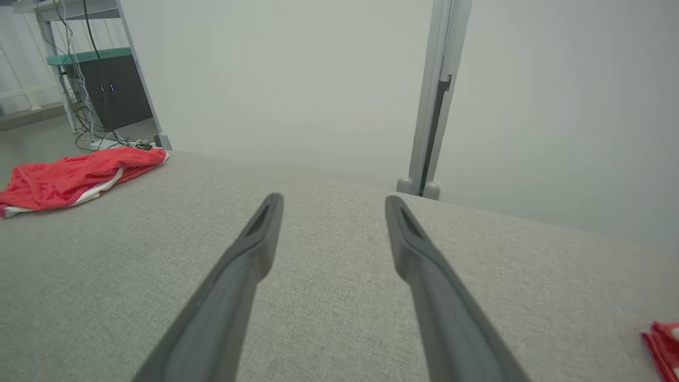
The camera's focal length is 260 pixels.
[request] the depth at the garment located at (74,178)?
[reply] Its depth is about 38.3 cm.
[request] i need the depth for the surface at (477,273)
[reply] Around 26.1 cm.
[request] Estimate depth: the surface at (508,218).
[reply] Depth: 36.3 cm.
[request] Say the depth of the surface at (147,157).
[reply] Maybe 47.0 cm.
